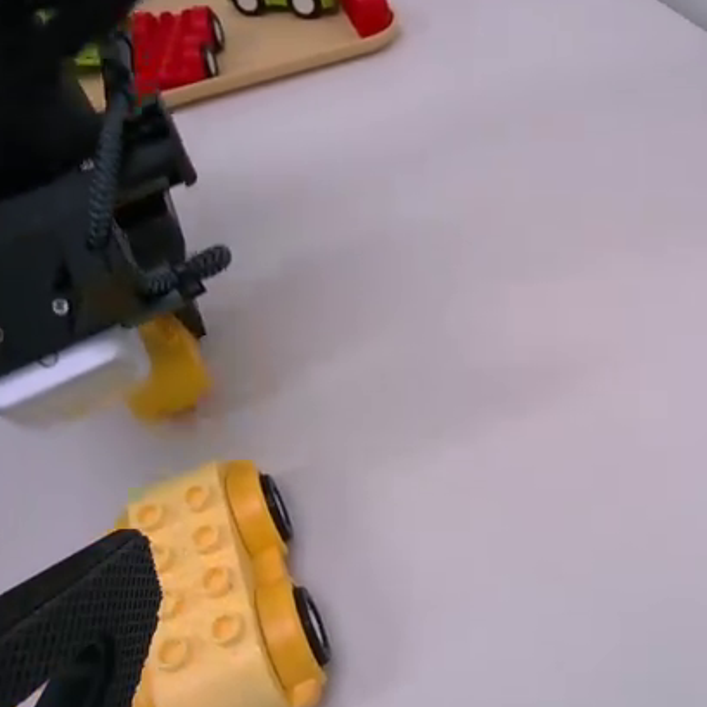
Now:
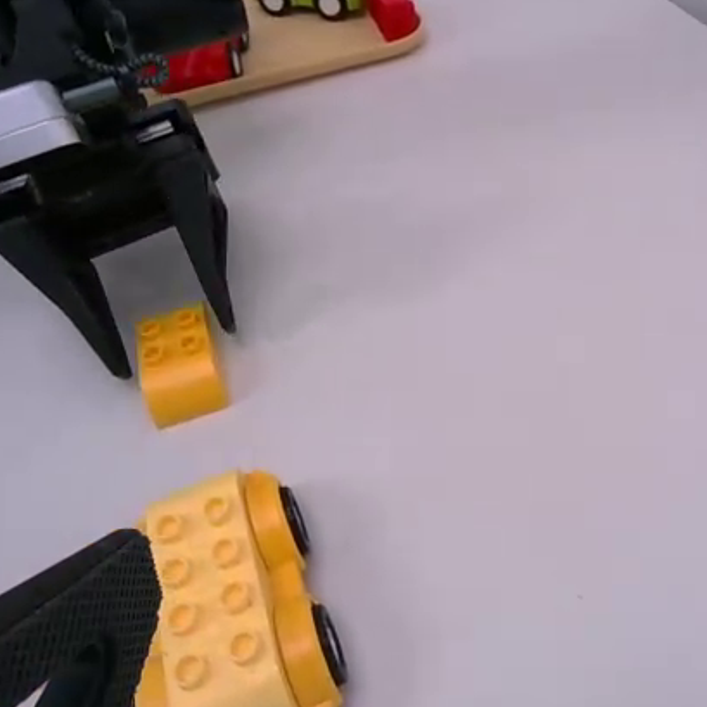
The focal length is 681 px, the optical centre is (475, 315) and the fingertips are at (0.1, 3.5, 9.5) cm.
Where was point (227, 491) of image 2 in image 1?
[207, 480]
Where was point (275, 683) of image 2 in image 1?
[258, 664]
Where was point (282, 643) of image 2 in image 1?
[264, 625]
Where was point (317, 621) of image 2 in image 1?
[299, 603]
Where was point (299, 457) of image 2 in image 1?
[281, 448]
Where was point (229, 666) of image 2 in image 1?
[211, 647]
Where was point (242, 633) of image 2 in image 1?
[223, 615]
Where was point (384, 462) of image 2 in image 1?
[364, 449]
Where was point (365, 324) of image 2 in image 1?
[344, 319]
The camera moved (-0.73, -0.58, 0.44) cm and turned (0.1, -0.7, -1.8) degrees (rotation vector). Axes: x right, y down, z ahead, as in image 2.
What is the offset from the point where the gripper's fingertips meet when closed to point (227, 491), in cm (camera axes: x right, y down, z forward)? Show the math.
In image 1: (207, 480)
Lens distortion: small
Without the rotation = (207, 480) rotated by (-0.1, 0.7, 1.8) degrees = (211, 472)
Shift in y = 472 − 491 = -19 px
Pixels from centre = 472 − 315 = 157 px
Depth = (focal length × move down − pixels from centre × move ahead) / shift = (681 × (-0.58) − 157 × 0.44) / (-19) = (-394.98 − 69.08) / (-19) = -464.06 / (-19) = 24.4 cm
Right of the camera = (x − centre x) × depth / focal length = (227 − 475) × 24.4 / 681 = -8.9 cm
Down from the camera = (y − centre y) × depth / focal length = (491 − 315) × 24.4 / 681 = 6.3 cm
From the fingertips = (right, down, depth) − fingertips = (-8.9, 6.3, 24.4) − (0.1, 3.5, 9.5) = (-9.0, 2.8, 14.9) cm
Between the fingers? no
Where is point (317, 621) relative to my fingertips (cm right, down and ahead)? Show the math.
In image 1: (299, 603)
Lens distortion: small
Without the rotation = (299, 603) rotated by (-0.1, 0.7, 1.8) degrees = (299, 598)
Shift in y = 598 − 621 = -23 px
Pixels from centre = 598 − 315 = 283 px
Depth = (focal length × move down − pixels from centre × move ahead) / shift = (681 × (-0.58) − 283 × 0.44) / (-23) = (-394.98 − 124.52) / (-23) = -519.5 / (-23) = 22.6 cm
Right of the camera = (x − centre x) × depth / focal length = (317 − 475) × 22.6 / 681 = -5.2 cm
Down from the camera = (y − centre y) × depth / focal length = (621 − 315) × 22.6 / 681 = 10.2 cm
From the fingertips = (right, down, depth) − fingertips = (-5.2, 10.2, 22.6) − (0.1, 3.5, 9.5) = (-5.3, 6.7, 13.1) cm
Between the fingers? no
